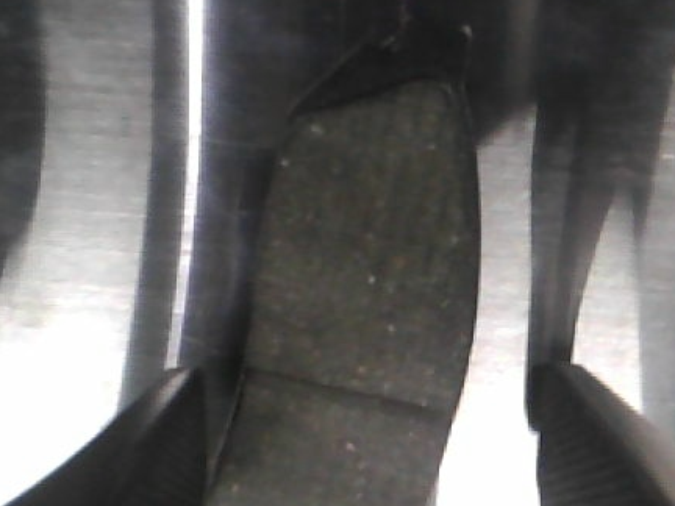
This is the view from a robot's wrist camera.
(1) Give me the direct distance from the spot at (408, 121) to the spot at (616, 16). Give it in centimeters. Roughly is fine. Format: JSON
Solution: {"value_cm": 4}
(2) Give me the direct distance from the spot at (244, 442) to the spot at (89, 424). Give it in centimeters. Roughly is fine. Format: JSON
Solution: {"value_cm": 4}
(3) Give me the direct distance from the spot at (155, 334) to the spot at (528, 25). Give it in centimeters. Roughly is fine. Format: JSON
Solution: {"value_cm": 8}
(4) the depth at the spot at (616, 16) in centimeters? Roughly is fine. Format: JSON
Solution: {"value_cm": 12}
